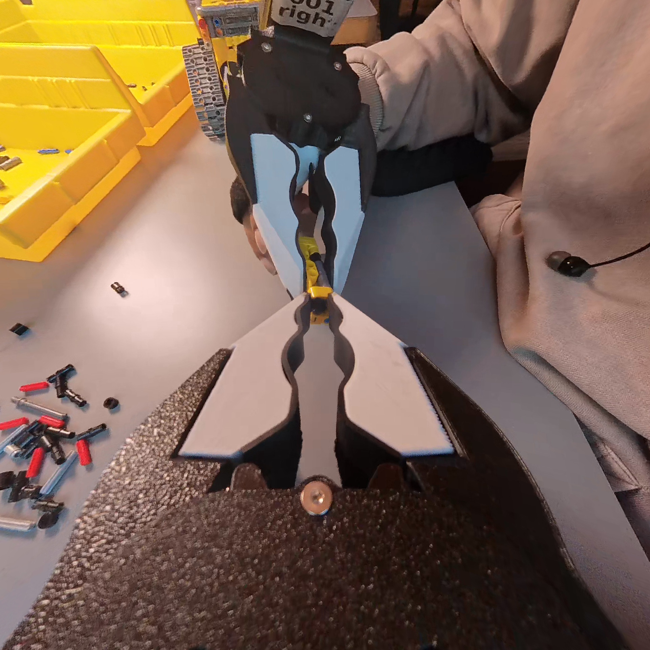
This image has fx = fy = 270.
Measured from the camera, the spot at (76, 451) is 169 mm away.
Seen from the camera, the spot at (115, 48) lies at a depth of 435 mm.
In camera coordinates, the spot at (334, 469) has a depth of 163 mm.
